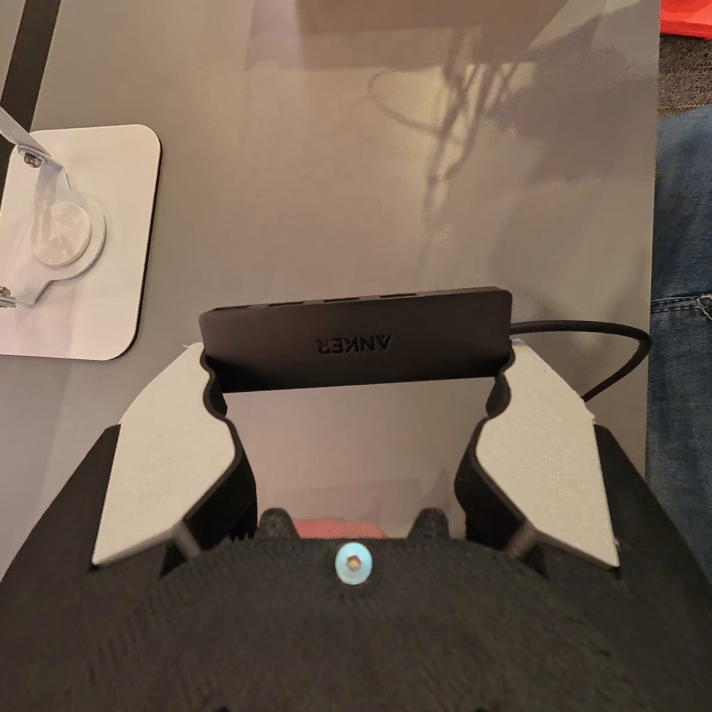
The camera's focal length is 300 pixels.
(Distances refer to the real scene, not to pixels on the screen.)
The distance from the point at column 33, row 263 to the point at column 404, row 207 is 34.7 centimetres.
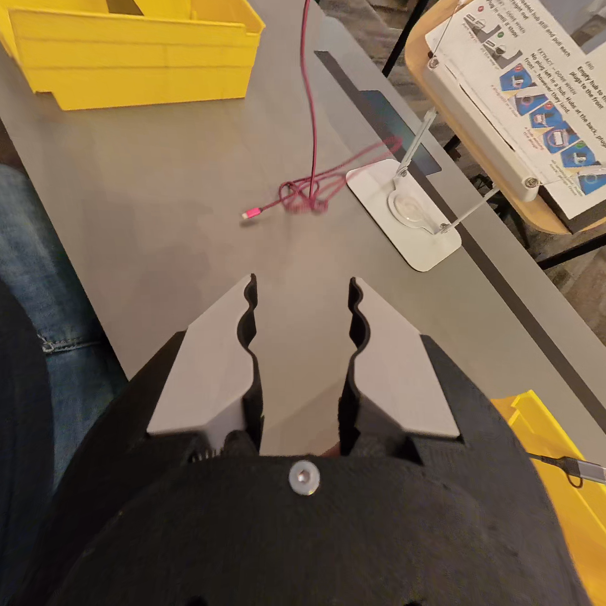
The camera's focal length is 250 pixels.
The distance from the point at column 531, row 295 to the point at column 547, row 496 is 62.2 centimetres.
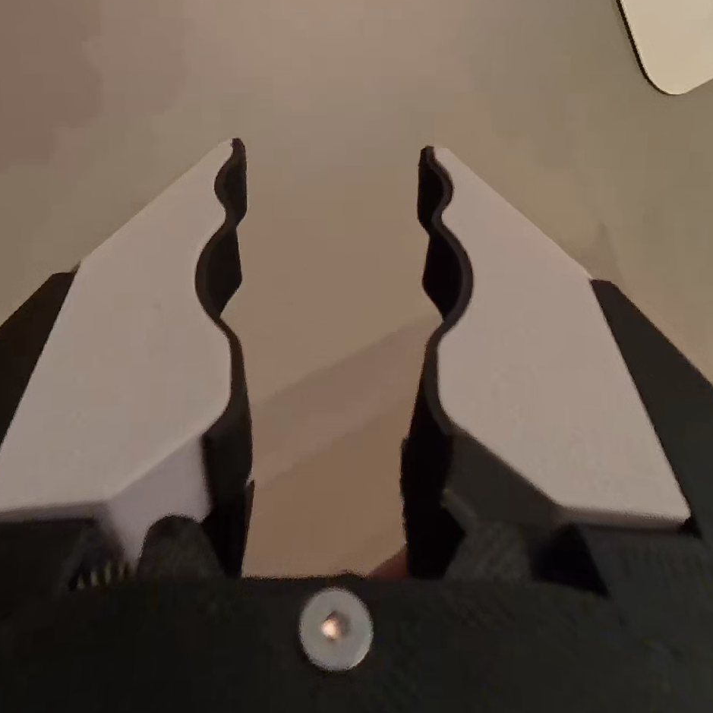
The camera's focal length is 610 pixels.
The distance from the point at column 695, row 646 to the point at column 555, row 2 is 37.1 centimetres.
